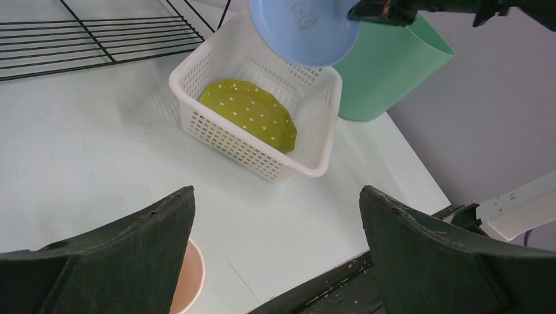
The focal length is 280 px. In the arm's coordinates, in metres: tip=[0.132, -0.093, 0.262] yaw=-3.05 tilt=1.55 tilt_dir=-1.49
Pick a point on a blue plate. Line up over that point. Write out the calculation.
Blue plate: pixel (305, 29)
Going straight down, the gripper lands at: (188, 279)
Offset right in the image ≈ 0.096 m
Offset up in the image ≈ 0.399 m
Image right, in the arm's axes = (cos(yaw), sin(yaw)) = (cos(-3.05), sin(-3.05)) = (-0.996, -0.091)
Image up, in the arm's axes = (-sin(yaw), cos(yaw)) = (0.091, -0.996)
Move = offset right × image right + offset up × image up = 0.096 × (-0.996, -0.091) + 0.399 × (0.091, -0.996) = (-0.059, -0.406) m
New position = tip + move = (0.132, -0.093) + (-0.059, -0.406) = (0.073, -0.499) m
Distance to move = √((-0.059)² + (-0.406)²) = 0.410 m
Lined up to begin with (within 0.02 m)? 0.410 ≥ 0.02, so no
